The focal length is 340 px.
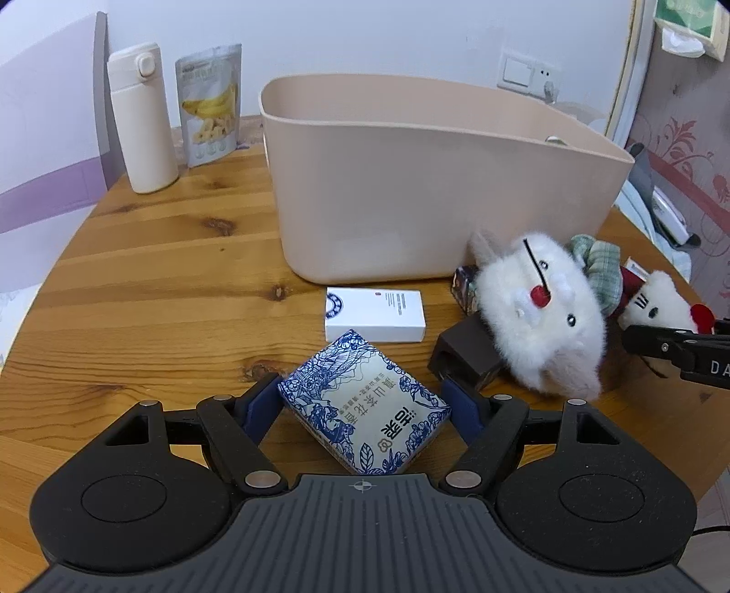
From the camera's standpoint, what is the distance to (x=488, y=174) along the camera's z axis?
174 millimetres

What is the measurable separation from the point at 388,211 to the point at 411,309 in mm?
62

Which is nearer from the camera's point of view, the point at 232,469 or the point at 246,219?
the point at 232,469

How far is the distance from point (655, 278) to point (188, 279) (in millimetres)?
337

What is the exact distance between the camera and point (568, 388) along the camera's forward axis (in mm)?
150

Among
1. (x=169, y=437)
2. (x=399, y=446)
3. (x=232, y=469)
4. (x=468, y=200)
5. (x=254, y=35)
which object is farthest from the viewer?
(x=254, y=35)

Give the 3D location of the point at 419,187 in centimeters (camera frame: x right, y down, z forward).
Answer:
(3.1, -6.1, 17.6)

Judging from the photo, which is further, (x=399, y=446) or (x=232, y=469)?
(x=399, y=446)

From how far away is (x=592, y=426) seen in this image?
7.5 centimetres

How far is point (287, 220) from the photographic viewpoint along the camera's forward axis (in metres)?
0.196

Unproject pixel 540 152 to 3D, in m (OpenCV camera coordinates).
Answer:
(0.103, -0.085, 0.164)

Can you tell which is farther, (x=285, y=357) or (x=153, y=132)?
(x=153, y=132)

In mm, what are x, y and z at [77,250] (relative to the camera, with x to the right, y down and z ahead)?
(-298, -51, 259)

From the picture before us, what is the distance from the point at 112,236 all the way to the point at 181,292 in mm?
143

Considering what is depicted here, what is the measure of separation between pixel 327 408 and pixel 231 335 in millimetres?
104

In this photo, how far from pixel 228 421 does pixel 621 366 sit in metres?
0.260

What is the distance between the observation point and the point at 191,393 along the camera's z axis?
0.173m

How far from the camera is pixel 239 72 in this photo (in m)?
0.375

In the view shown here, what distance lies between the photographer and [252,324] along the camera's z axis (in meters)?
0.212

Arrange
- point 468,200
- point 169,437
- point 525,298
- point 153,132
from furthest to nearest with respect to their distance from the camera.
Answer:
point 153,132 > point 468,200 > point 525,298 > point 169,437

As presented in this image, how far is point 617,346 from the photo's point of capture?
0.214 m

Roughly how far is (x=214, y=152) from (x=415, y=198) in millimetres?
340

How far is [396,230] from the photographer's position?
0.652ft
